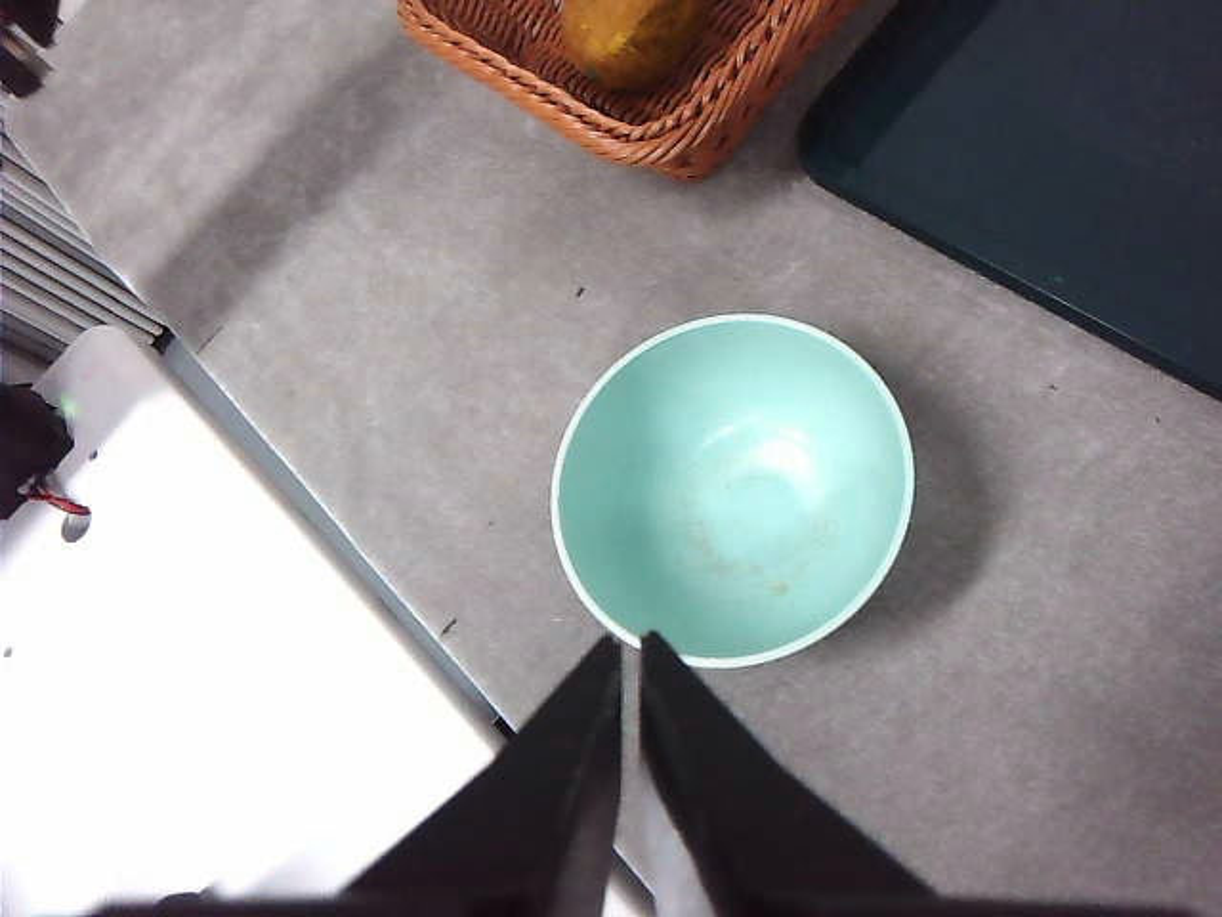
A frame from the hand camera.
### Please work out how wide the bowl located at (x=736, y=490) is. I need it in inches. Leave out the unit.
4.7

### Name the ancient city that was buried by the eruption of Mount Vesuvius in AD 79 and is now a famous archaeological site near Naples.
The city was Pompeii.

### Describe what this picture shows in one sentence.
A pale turquoise bowl sits on a grey surface below dark gripper fingers, with part of an orange-brown woven basket holding a yellowish-brown object and a dark tray-like object near the top.

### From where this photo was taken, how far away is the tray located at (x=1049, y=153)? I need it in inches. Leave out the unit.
13.2

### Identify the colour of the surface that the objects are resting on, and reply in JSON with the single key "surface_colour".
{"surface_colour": "grey"}

